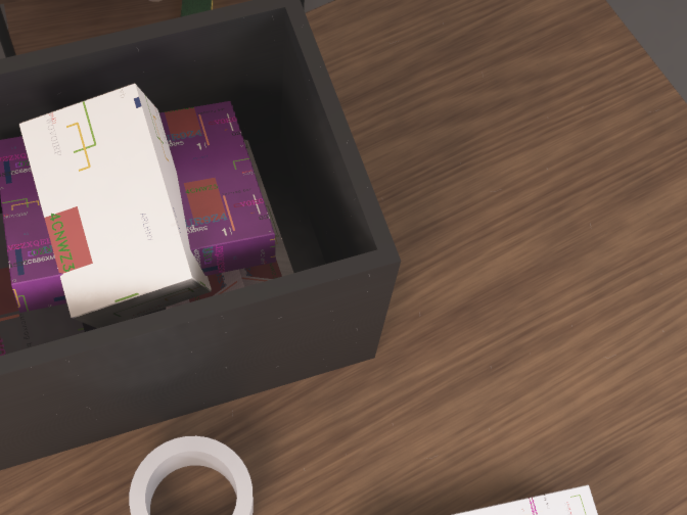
A string stretched from the box located at (x=112, y=207) to the surface at (x=282, y=147) would measure 0.303 meters.
The box located at (x=112, y=207) and the surface at (x=539, y=476) differ in depth, and the closer of them is the box located at (x=112, y=207).
A straight line from the surface at (x=193, y=99) to the surface at (x=85, y=64) would be 0.126 meters long.
Taking depth into account, the surface at (x=539, y=476) and the surface at (x=83, y=326) are 0.436 meters apart.
The 3D distance between the surface at (x=232, y=355) and the surface at (x=299, y=135) comes to 0.231 meters.
The distance from the camera to the surface at (x=85, y=64) is 0.954 meters.
The depth of the surface at (x=232, y=355) is 0.949 meters.
The camera's distance to the surface at (x=299, y=135) comes out to 1.070 meters.
